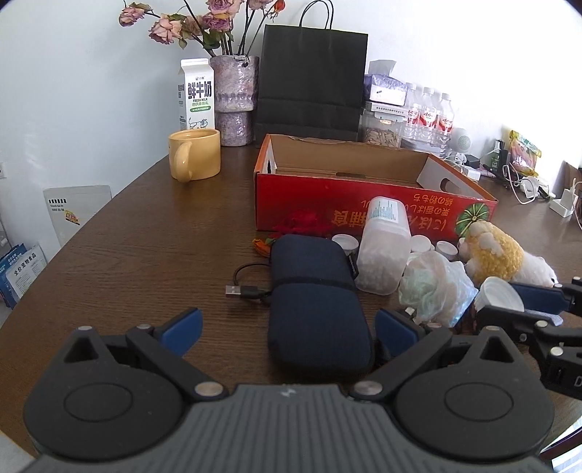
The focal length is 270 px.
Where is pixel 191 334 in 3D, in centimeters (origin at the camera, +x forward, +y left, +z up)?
(11.7, 4.6, -4.3)

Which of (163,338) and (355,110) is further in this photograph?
(355,110)

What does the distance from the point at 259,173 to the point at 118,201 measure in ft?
0.855

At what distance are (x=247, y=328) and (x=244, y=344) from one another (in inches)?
0.61

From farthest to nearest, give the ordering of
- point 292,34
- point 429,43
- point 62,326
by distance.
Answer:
point 429,43 → point 292,34 → point 62,326

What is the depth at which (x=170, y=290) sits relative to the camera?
0.735 ft

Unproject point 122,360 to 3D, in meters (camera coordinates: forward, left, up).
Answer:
(0.078, 0.061, -0.043)

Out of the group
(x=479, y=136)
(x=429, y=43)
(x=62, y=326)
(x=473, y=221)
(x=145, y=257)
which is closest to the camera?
(x=62, y=326)

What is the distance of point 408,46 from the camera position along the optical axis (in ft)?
1.867

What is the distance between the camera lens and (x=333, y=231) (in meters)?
0.314

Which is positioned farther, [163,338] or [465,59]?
[465,59]

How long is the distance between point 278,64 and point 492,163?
2.499 feet

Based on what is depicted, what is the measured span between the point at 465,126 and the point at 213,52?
0.778 meters

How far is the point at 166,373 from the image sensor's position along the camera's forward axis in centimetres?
6.3

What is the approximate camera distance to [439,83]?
62.2 centimetres

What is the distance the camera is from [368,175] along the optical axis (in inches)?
19.73

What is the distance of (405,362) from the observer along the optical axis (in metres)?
0.069

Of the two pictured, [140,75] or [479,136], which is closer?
[140,75]

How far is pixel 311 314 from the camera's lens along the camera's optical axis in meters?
0.176

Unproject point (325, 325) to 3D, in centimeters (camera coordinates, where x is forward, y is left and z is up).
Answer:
(17.1, -2.3, -5.4)

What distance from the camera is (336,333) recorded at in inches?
6.58

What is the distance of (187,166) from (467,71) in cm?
85.1

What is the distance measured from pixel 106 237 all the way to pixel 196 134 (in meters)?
0.275
